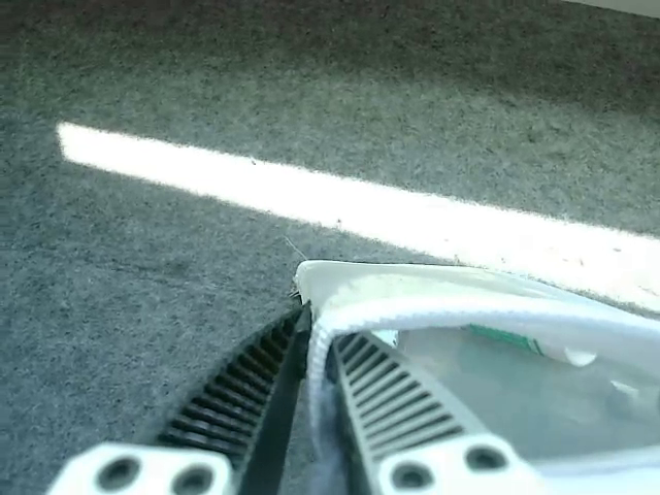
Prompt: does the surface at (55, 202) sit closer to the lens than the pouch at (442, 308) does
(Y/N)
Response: N

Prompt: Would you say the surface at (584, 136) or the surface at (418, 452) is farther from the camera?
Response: the surface at (584, 136)

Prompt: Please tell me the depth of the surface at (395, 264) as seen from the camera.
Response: ~30cm

